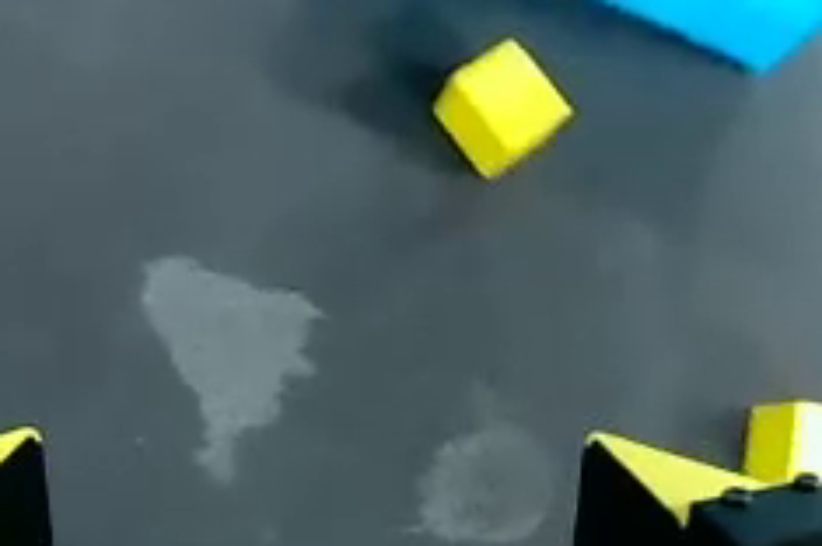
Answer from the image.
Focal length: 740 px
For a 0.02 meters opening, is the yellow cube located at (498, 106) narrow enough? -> No
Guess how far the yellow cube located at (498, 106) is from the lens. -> It's about 0.242 meters away.
